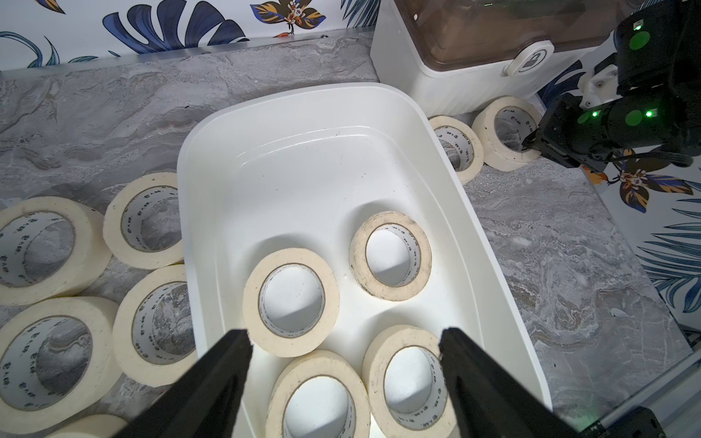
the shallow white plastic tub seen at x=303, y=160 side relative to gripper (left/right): left
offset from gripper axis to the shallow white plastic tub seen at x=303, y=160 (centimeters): left: 7, down: 3
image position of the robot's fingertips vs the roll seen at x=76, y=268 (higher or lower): lower
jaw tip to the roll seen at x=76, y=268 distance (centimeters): 35
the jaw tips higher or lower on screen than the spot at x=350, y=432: higher
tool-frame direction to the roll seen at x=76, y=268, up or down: down
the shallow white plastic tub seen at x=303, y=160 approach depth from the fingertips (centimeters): 32
